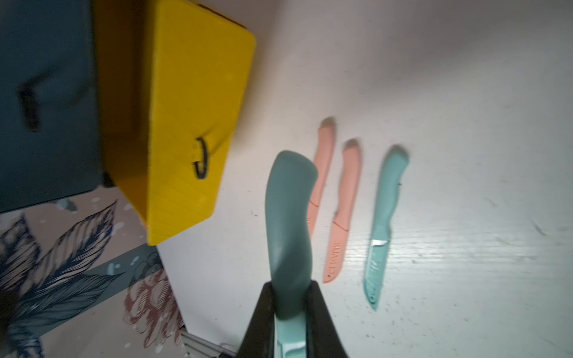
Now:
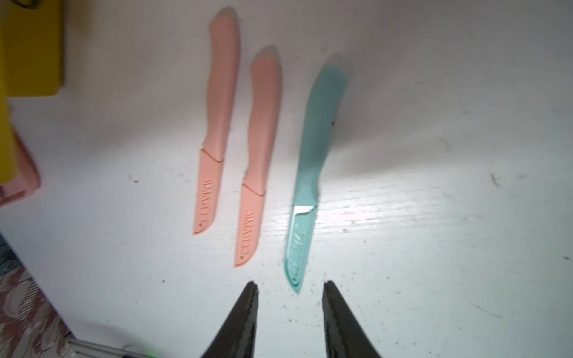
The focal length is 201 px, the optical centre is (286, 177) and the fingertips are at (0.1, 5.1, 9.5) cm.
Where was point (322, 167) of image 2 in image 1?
[392, 213]
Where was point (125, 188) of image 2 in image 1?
[247, 219]
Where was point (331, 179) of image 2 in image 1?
[400, 222]
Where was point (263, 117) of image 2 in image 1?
[349, 179]
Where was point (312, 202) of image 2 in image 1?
[385, 238]
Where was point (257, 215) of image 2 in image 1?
[342, 244]
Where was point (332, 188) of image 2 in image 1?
[401, 228]
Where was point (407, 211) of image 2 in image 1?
[465, 250]
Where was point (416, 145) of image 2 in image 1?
[466, 201]
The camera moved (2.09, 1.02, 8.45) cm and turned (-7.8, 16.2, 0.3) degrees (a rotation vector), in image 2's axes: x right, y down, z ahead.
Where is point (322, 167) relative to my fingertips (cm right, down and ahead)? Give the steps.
Same point in image 1: (392, 213)
Lens distortion: small, but non-square pixels can throw off triangulation
Depth by eye: about 13.9 cm
Right of the camera = (x - centre x) * depth / focal length = (322 - 286) * 13.9 / 201 = 2.5 cm
Down from the camera = (y - centre y) * depth / focal length = (167 - 177) * 13.9 / 201 = -0.7 cm
Offset = (right, down, depth) - fingertips = (2.5, -0.7, 13.9) - (0.1, 5.1, 9.5) = (2.4, -5.8, 4.4) cm
Would closing now pinch that exact spot? no
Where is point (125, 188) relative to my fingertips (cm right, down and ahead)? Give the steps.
Same point in image 1: (247, 219)
Lens distortion: small
Without the rotation = (247, 219) rotated by (7.8, -16.2, -0.3) degrees = (184, 194)
Disparity in x = 184 - 125 = 59 px
Pixels from centre = 184 - 286 = -102 px
Depth = (focal length * move right - pixels from centre * move ahead) / disparity = (201 * 2.09 - (-102) * 8.45) / 59 = (420.09 - (-861.9)) / 59 = 1281.99 / 59 = 21.7 cm
Right of the camera = (x - centre x) * depth / focal length = (125 - 286) * 21.7 / 201 = -17.4 cm
Down from the camera = (y - centre y) * depth / focal length = (188 - 177) * 21.7 / 201 = 1.2 cm
Offset = (right, down, depth) - fingertips = (-17.4, 1.2, 21.7) - (0.1, 5.1, 9.5) = (-17.5, -3.9, 12.2) cm
Would closing now pinch that exact spot? no
